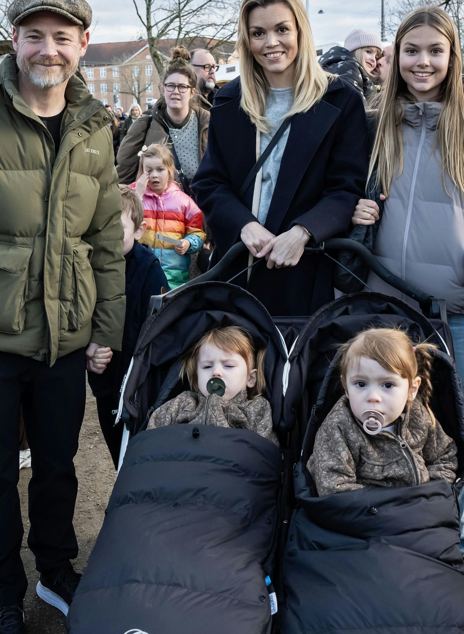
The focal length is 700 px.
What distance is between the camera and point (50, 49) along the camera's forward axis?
7.93 feet

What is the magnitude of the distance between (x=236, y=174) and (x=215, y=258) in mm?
450

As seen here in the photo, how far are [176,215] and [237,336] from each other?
2268 mm

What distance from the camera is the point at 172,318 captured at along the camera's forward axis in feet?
8.55

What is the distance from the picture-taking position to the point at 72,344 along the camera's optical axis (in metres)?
2.65

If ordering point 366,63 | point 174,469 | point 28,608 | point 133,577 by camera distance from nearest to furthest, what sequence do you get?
1. point 133,577
2. point 174,469
3. point 28,608
4. point 366,63

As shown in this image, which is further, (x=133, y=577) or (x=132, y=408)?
(x=132, y=408)

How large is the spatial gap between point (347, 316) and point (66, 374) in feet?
3.58

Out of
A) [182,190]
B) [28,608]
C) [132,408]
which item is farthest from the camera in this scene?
[182,190]

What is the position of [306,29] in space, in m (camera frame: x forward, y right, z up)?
(2.86, 0.30, 1.16)

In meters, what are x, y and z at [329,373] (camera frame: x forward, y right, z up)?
(2.31, 0.32, -0.19)

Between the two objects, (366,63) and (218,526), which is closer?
(218,526)

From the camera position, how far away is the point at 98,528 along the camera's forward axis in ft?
11.5

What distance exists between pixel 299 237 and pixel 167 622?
5.09 feet

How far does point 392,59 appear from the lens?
2.81 metres

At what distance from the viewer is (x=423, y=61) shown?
2.67m

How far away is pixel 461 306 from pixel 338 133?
86cm

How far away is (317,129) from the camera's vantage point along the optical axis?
9.23 feet

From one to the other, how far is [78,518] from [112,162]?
1.91 m

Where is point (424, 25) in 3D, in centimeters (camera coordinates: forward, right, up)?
(266, 72, 110)

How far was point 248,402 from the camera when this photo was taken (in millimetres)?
2431

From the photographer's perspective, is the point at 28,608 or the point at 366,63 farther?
the point at 366,63

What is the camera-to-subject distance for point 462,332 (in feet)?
9.30
